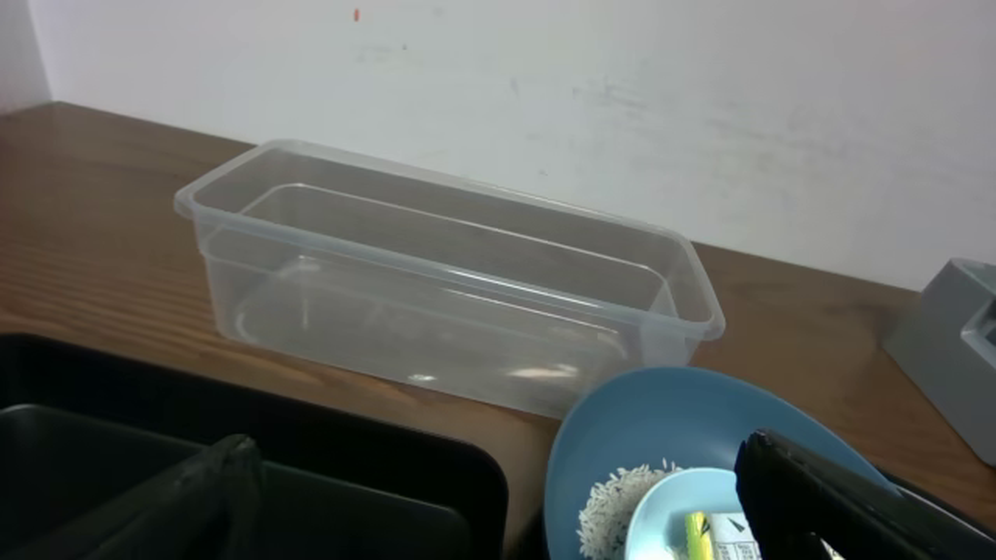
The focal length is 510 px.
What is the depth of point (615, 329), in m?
0.28
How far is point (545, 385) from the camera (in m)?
0.31
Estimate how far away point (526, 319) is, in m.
0.28
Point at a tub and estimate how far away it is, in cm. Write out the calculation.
Pixel: (452, 296)
Edges: (193, 223), (697, 343)
Apparent size = sqrt((697 - 193)**2 + (343 - 223)**2) = 518 px
Actual size ~ 28.7 cm
Distance from the camera = focal length * actual size / apparent size = 510 * 28.7 / 518 = 28.3 cm
